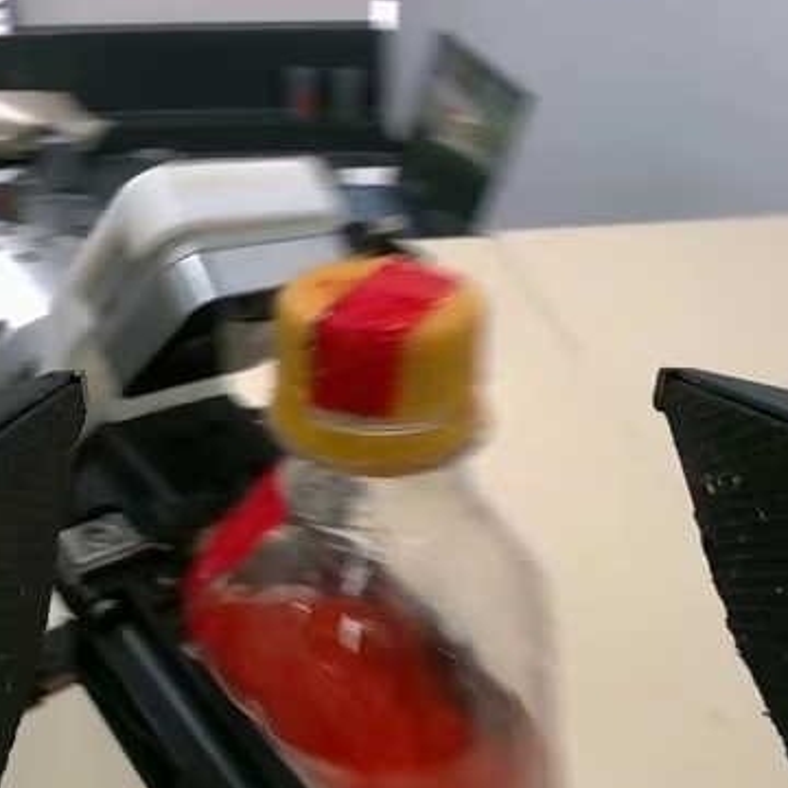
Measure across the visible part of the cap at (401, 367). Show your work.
Physical span ≈ 2.5 cm
Endpoints: (278, 362), (475, 370)
Span in pixels = √((475 − 278)² + (370 − 362)²) = 197 px
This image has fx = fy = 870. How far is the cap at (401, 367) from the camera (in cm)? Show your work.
Depth = focal length × physical span / span in pixels = 870 × 2.5 / 197 = 11.0 cm
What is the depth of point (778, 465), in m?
0.080
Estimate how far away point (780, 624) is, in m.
0.080
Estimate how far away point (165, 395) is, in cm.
16.9
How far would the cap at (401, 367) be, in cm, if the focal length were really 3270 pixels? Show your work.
Depth = focal length × physical span / span in pixels = 3270 × 2.5 / 197 = 41.5 cm
